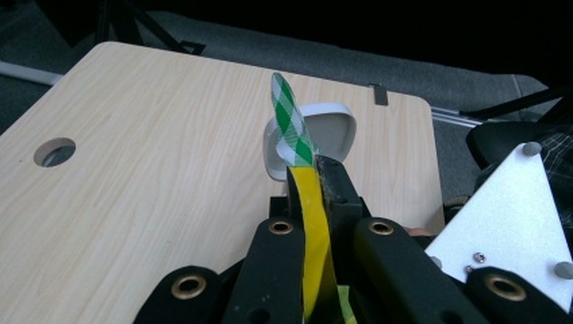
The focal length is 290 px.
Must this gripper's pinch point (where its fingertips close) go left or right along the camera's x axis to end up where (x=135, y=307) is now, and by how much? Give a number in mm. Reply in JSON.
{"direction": "left", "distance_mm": 159}

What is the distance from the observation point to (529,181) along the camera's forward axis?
13.0 cm

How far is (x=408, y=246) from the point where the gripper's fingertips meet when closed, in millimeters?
53

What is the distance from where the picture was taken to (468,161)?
123.9 cm

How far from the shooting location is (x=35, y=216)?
0.335m

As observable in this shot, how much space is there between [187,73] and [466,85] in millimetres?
1540

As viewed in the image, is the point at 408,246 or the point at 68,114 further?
the point at 68,114

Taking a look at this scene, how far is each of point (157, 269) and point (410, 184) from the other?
326 millimetres

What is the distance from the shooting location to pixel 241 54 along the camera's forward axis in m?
1.516

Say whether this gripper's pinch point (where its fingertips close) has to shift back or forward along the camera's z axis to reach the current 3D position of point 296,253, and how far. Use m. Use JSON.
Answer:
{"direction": "back", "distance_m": 0.050}

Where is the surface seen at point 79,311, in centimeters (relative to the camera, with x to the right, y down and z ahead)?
(-20.2, 14.5, 28.3)

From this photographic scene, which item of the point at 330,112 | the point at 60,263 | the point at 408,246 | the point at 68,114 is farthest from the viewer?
the point at 68,114

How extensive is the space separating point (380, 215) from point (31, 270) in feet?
1.275

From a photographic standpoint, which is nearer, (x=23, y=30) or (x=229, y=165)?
(x=229, y=165)

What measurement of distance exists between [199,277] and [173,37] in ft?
5.774

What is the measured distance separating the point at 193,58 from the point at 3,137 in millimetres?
293

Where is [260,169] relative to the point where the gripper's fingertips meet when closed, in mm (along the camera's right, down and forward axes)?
(-45, 2, 279)

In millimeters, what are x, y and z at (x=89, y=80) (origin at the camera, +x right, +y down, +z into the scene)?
(-318, -133, 471)

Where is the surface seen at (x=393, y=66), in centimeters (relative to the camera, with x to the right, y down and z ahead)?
(57.5, -51.1, 156.5)

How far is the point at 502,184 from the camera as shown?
13.2 cm

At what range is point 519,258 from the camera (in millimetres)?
118

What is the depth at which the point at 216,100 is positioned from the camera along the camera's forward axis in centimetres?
46.2

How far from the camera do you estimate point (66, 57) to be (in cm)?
148.7

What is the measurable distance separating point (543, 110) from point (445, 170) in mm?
692

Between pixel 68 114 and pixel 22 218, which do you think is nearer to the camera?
pixel 22 218

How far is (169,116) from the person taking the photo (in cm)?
43.6

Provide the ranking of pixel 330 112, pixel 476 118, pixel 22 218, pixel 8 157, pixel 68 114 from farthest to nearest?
1. pixel 476 118
2. pixel 68 114
3. pixel 8 157
4. pixel 22 218
5. pixel 330 112
